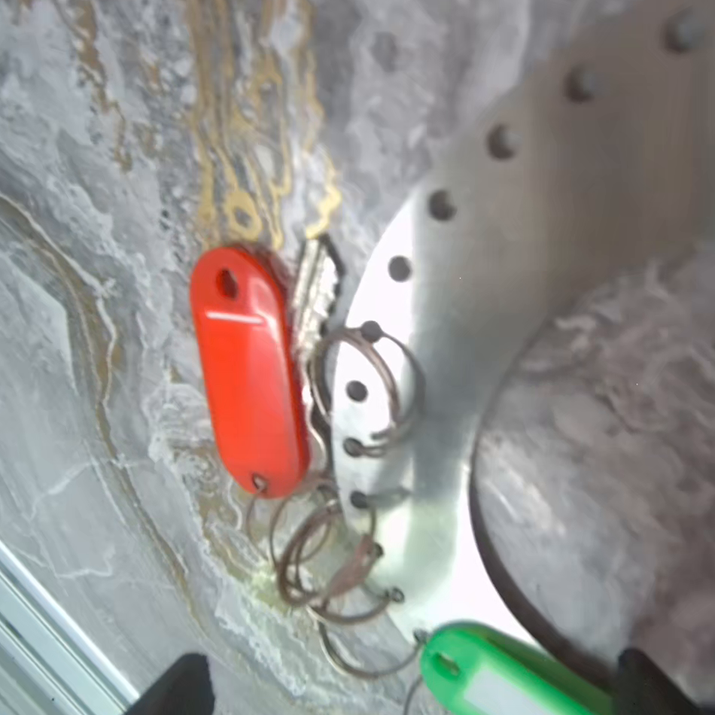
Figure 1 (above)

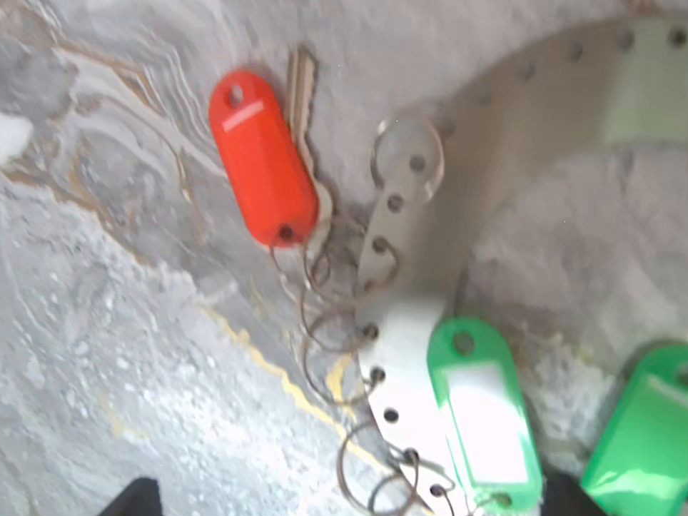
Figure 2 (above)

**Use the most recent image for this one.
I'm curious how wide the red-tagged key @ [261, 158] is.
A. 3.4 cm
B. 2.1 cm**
B

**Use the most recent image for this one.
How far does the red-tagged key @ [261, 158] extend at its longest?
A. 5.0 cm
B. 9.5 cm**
A

